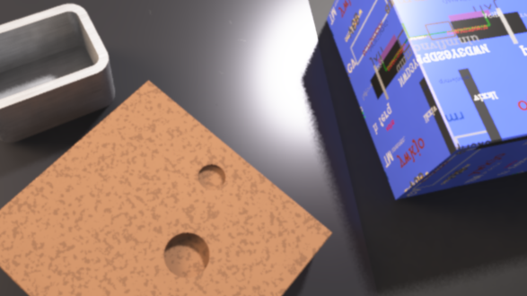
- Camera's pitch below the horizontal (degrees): 64
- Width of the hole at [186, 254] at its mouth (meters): 0.023
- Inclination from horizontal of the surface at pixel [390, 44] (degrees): 90
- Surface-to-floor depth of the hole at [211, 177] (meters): 0.003
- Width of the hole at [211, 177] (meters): 0.015
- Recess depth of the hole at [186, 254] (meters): 0.007
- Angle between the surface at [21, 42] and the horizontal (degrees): 90
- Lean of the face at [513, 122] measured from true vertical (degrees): 90
